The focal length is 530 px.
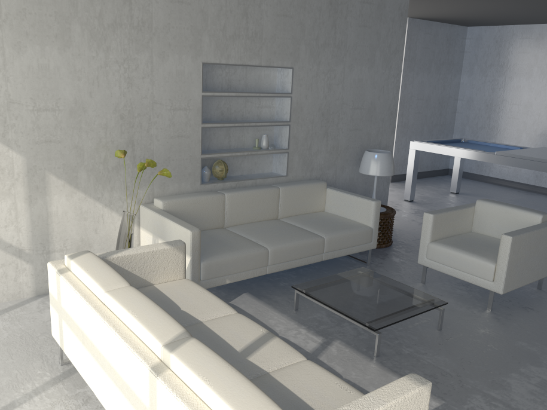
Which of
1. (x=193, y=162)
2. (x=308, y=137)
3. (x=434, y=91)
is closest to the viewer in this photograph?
(x=193, y=162)

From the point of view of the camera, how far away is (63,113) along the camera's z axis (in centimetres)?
362

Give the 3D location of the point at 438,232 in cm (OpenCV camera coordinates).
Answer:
(134, 23, 431)

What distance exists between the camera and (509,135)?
335 inches

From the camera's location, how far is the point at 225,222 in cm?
438

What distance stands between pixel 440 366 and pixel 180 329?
5.87 ft

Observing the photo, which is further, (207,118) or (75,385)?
(207,118)

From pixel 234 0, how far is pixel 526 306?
328 centimetres

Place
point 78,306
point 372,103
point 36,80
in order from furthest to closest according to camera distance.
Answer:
point 372,103
point 36,80
point 78,306

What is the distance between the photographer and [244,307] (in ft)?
12.3

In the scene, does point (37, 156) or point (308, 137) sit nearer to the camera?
point (37, 156)

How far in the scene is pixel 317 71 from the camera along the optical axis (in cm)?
492

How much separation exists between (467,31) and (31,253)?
25.7 ft

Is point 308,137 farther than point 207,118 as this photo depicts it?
Yes

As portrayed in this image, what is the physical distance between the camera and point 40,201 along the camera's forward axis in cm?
365

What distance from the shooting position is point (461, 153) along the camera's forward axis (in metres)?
6.52

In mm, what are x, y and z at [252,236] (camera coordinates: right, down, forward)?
(-164, 246, 4153)

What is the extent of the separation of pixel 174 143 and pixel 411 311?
218 centimetres

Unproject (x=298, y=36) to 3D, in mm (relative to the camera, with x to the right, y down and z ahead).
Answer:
(221, -1490, 4698)

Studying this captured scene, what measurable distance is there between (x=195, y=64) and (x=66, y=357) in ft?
7.68

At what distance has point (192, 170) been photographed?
4.33 meters

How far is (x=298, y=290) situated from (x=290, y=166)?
64.7 inches

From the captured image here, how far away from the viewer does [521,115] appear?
27.2 feet
